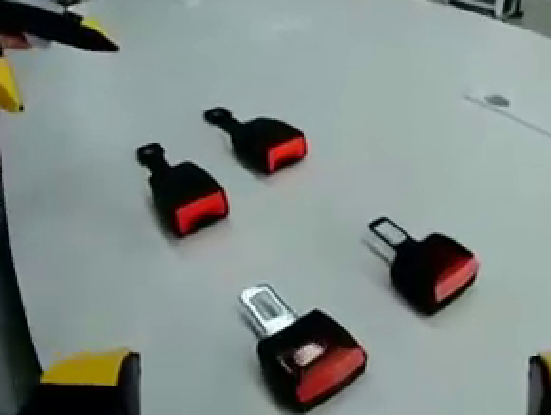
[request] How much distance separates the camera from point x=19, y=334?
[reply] About 26.3 cm
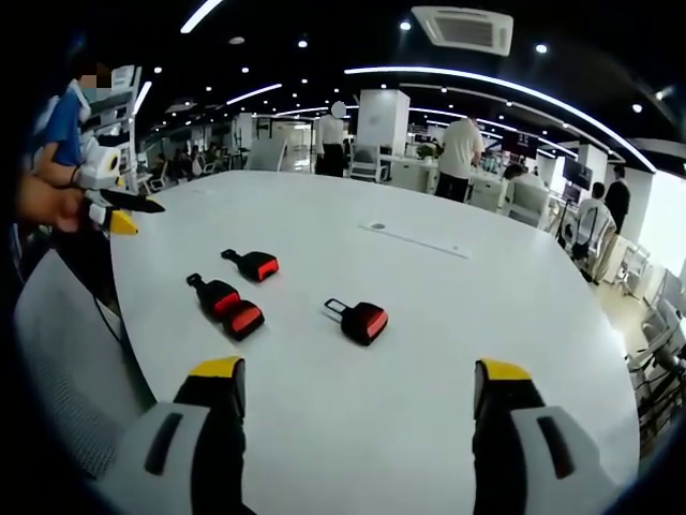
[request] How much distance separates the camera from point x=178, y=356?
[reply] About 20.9 cm
